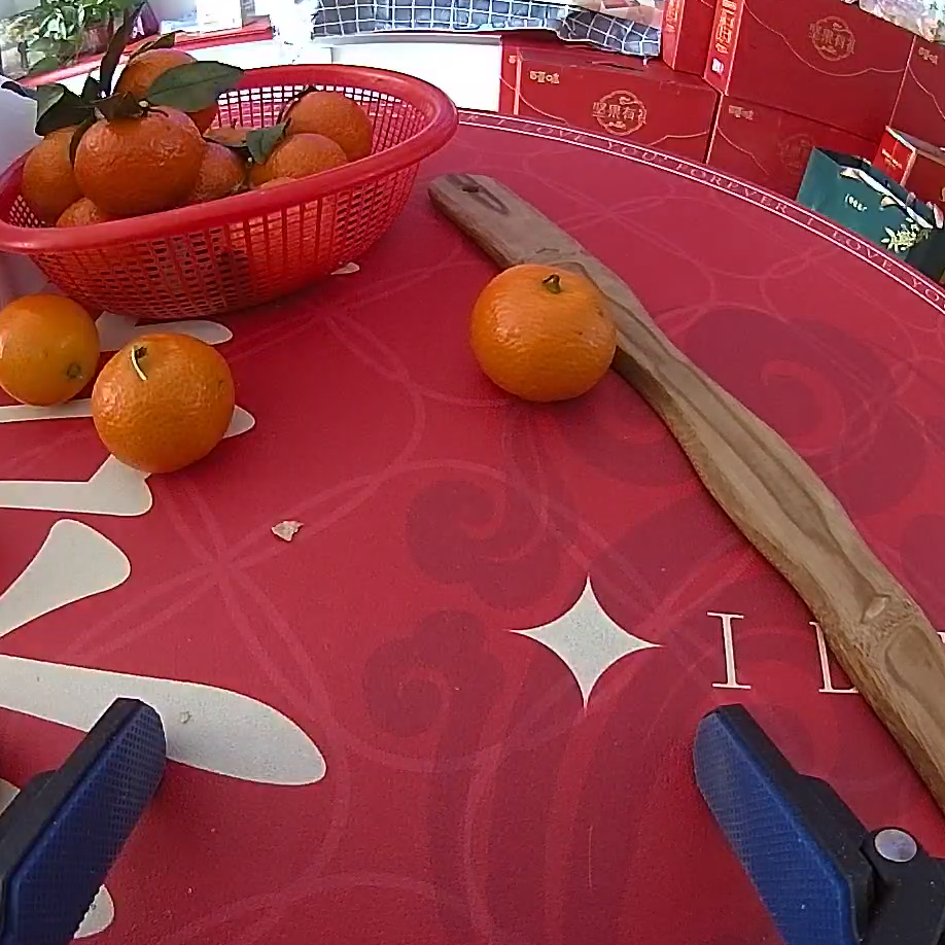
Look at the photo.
Is the lone orange's width bigger than 57 millimeters? (Y/N)
Answer:
N
Kindly provide the distance between the wooden stick at (761, 481) and the lone orange at (541, 331).
Answer:
About 65 millimeters, straight-line.
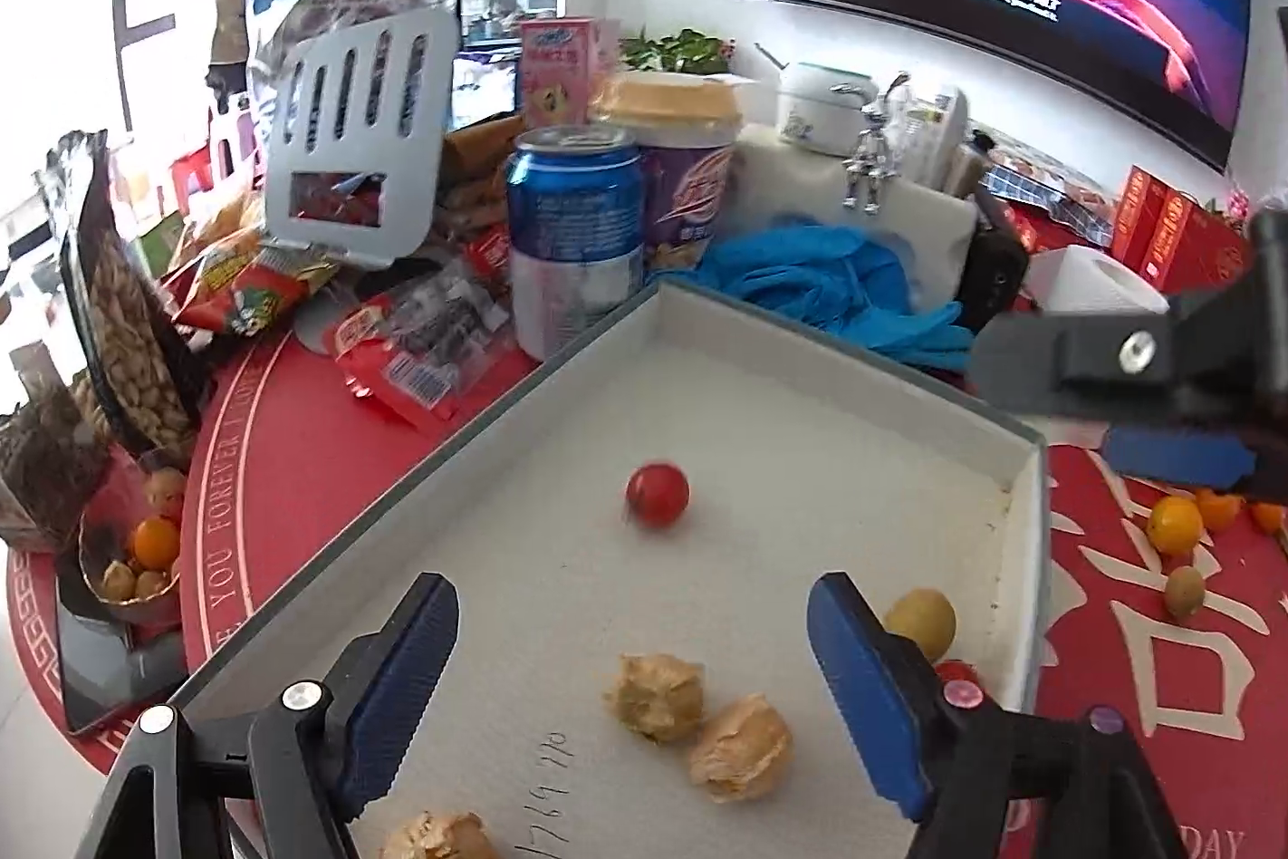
Kindly provide the distance between the cherry tomato at (657, 494) and the white tray at (1031, 535).
Answer:
About 149 millimeters, straight-line.
